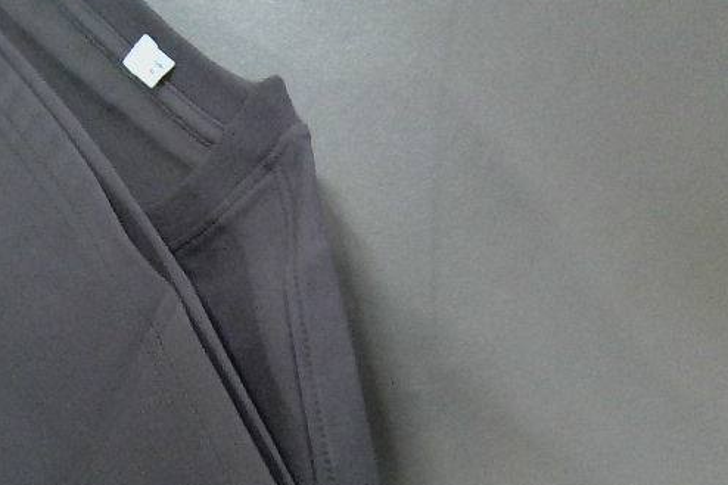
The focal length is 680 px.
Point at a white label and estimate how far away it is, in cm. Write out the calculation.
Location: (146, 61)
Edges: (134, 75), (160, 49)
Apparent span = sqrt((160 - 134)^2 + (75 - 49)^2) = 37 px
True span ≈ 1.3 cm
Distance from the camera = focal length * true span / apparent span = 680 * 1.3 / 37 = 23.9 cm
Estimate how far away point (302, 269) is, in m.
0.216
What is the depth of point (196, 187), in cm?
23.0
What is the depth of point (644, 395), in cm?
21.2
